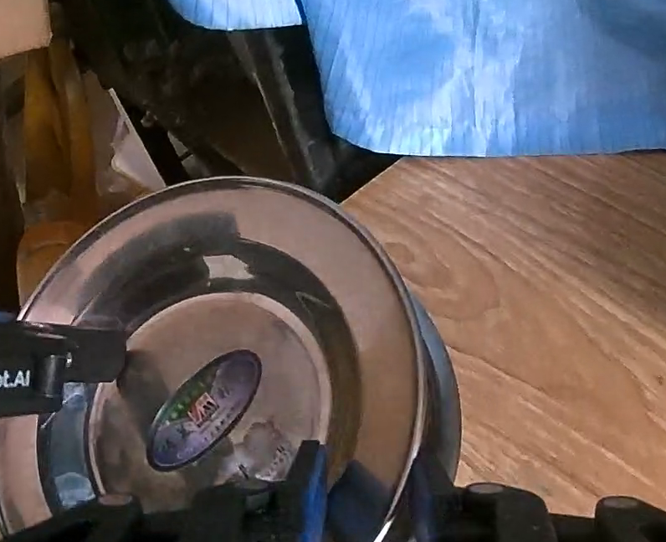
For this image, determine the depth of the surface at 174,213. (Unit: centimeters) About 18 cm
how far away is the surface at 239,508 from the camera in this shot
(Unit: centimeters) About 9 cm
Determine whether the surface at 386,461 is positioned farther from the camera than the surface at 267,393. Answer yes or no. No
How much distance separates the camera from the surface at 276,312 in centimeters? About 18 cm
How far does the surface at 217,394 lie from the point of view of this shot in centimeters? About 18 cm
Tell me the distance from the camera to the surface at 231,204. (Unit: centimeters) About 18 cm
